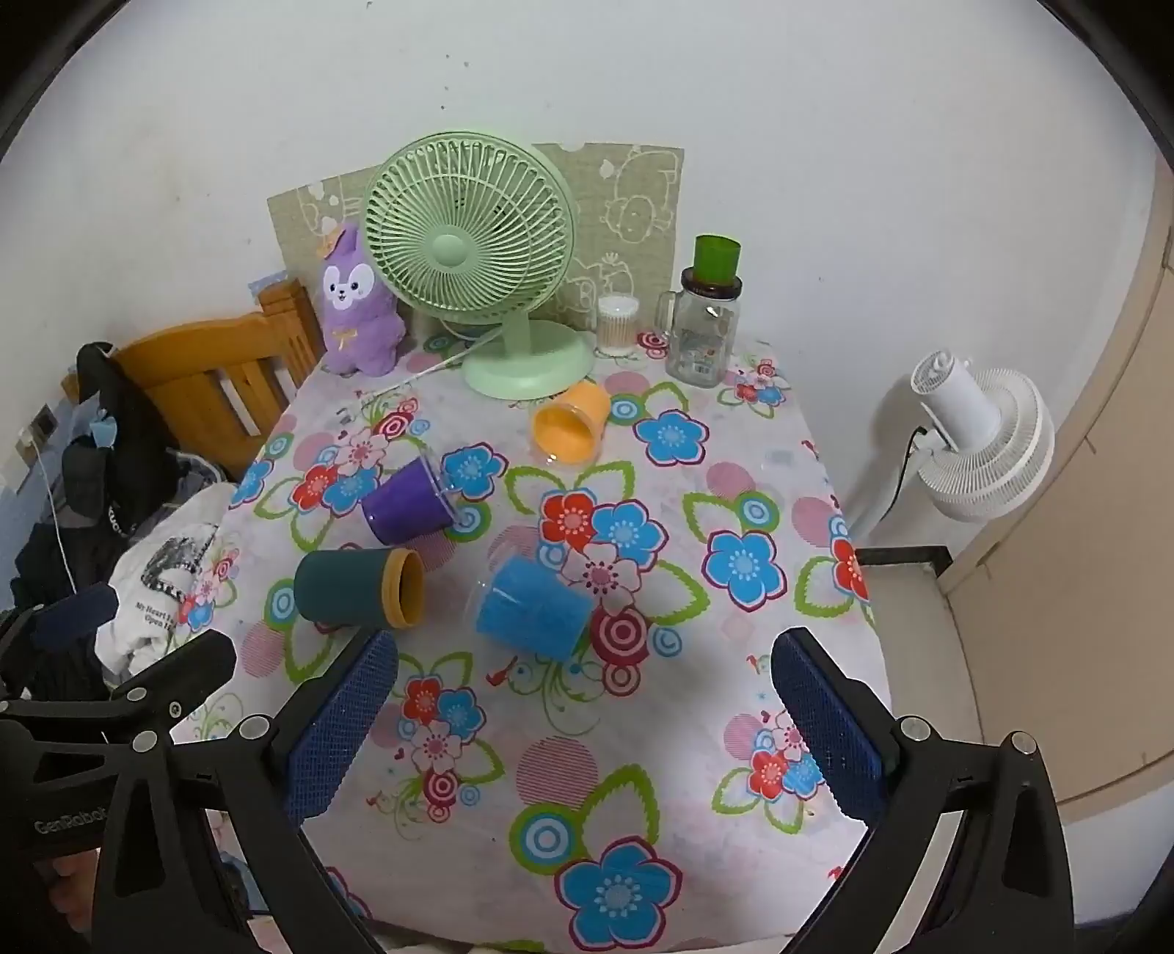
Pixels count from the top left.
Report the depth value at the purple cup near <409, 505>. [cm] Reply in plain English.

Measured from the camera, the purple cup near <409, 505> is 37 cm away.

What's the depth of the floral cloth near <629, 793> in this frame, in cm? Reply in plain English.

From the viewpoint of this photo, the floral cloth near <629, 793> is 27 cm away.

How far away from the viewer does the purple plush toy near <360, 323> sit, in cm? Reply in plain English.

In this image, the depth of the purple plush toy near <360, 323> is roughly 53 cm.

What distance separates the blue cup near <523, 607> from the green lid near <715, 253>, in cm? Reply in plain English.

Measured point to point, the blue cup near <523, 607> and the green lid near <715, 253> are 41 cm apart.

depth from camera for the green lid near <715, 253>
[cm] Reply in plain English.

The range from the camera to the green lid near <715, 253> is 43 cm.

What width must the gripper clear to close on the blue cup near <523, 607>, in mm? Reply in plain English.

The blue cup near <523, 607> is roughly 78 mm across.

